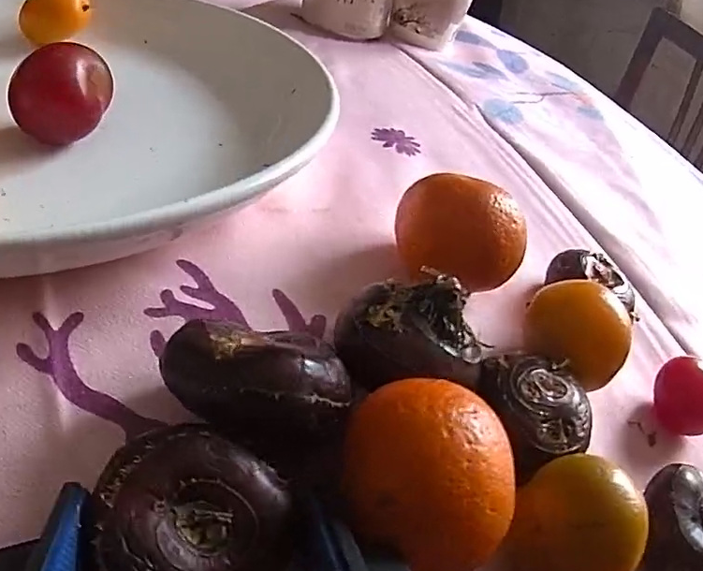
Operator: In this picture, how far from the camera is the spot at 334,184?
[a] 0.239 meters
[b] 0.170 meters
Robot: a
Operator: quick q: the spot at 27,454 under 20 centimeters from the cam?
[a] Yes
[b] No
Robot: a
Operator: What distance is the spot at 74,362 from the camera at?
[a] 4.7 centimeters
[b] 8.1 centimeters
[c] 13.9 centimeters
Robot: c
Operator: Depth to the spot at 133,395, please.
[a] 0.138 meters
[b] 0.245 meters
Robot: a
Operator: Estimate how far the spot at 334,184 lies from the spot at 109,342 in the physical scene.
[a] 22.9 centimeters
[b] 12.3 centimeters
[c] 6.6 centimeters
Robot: b
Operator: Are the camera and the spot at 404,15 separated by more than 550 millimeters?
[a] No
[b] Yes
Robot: a
